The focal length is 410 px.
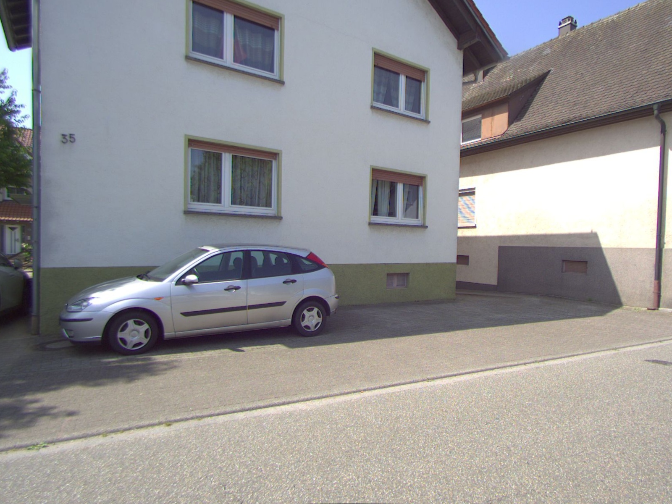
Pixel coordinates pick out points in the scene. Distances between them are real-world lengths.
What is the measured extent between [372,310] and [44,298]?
591cm

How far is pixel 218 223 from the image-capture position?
8.25m

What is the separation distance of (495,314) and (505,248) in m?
6.51

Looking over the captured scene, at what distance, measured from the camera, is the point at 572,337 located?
7129mm

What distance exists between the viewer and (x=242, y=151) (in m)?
8.54

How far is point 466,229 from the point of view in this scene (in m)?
16.4

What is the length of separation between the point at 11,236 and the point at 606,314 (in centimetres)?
3623

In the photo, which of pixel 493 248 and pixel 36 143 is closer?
pixel 36 143

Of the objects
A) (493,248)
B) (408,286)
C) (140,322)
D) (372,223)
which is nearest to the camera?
(140,322)

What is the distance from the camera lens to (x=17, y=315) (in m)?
8.81

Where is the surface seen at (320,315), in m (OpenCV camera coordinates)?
(-0.26, 1.03, 7.01)

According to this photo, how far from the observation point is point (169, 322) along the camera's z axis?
583 centimetres

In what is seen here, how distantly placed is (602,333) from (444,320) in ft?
9.62

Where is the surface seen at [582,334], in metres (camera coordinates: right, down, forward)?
(4.48, 1.45, 7.32)

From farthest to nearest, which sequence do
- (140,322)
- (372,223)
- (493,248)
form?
(493,248) > (372,223) > (140,322)

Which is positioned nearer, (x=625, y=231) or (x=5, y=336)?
(x=5, y=336)

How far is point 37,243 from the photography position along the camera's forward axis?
6.73 meters

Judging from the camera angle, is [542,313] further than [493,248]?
No

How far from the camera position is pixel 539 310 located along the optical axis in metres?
9.69

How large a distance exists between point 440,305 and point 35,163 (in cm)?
844

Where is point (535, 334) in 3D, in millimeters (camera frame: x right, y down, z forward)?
(3595, 1437, 7293)

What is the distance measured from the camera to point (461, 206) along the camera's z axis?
1683 cm

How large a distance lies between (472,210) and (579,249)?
4.42 meters
